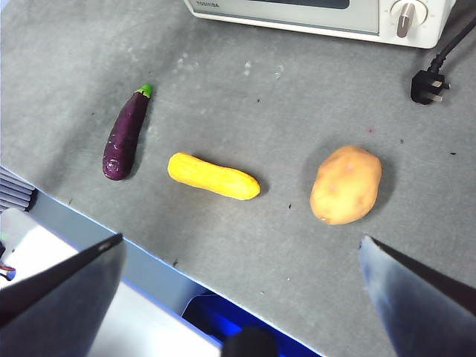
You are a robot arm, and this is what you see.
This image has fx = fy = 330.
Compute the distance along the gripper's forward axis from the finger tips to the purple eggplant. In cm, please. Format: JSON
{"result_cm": 36.8}
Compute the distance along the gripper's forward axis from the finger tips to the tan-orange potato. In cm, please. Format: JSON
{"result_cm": 18.9}
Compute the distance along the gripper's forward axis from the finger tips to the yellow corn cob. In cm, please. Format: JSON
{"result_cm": 26.9}
